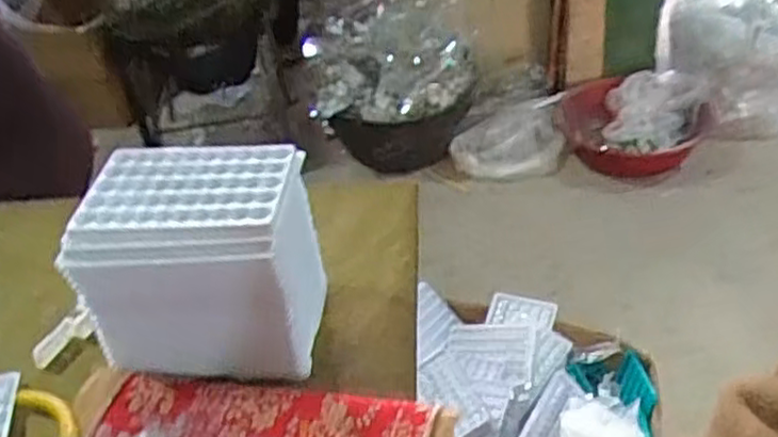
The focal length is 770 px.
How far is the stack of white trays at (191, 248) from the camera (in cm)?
48.9
